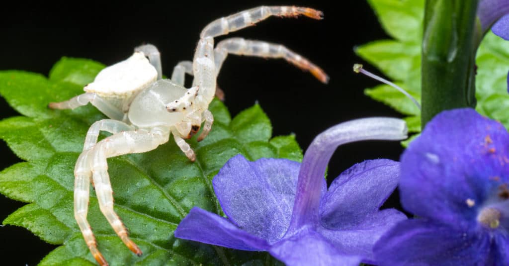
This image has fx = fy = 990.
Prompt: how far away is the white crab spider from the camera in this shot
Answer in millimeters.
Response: 46

